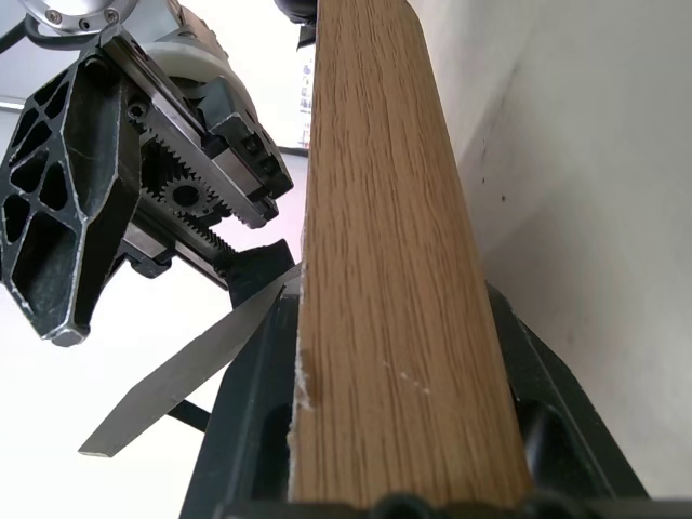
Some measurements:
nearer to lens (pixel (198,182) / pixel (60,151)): pixel (60,151)
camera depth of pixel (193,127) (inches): 5
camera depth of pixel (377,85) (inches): 4
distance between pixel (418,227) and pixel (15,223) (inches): 3
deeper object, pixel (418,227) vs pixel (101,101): pixel (101,101)
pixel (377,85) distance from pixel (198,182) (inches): 3
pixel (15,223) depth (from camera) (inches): 4
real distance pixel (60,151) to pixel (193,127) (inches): 2
